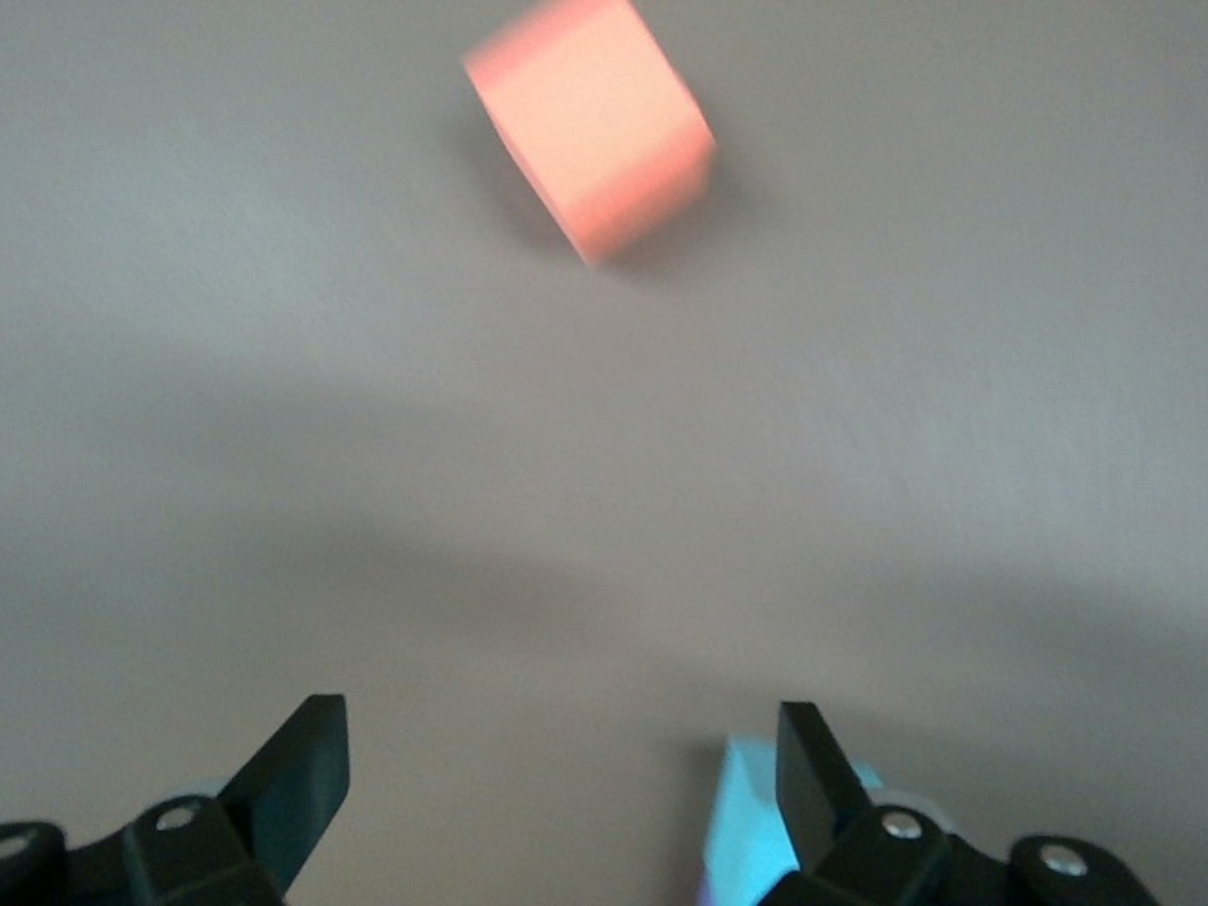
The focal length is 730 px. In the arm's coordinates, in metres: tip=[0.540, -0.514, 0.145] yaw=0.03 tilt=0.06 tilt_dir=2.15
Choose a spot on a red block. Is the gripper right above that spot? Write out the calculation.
Red block: pixel (589, 104)
Going straight down, the gripper lands at: (599, 592)
Error right in the image ≈ 0.003 m
Error up in the image ≈ 0.180 m
Image right, in the arm's axes = (cos(yaw), sin(yaw)) = (cos(0.03), sin(0.03)) = (1.000, 0.030)
Image up, in the arm's axes = (-sin(yaw), cos(yaw)) = (-0.030, 1.000)
Move = error right * image right + error up * image up = 0.003 * (1.000, 0.030) + 0.180 * (-0.030, 1.000) = (-0.002, 0.180) m
New position = tip + move = (0.540, -0.514) + (-0.002, 0.180) = (0.538, -0.334) m
Distance to move = sqrt((-0.002)^2 + 0.180^2) = 0.180 m
Lined up (within 0.02 m)? 0.180 >= 0.02, so no
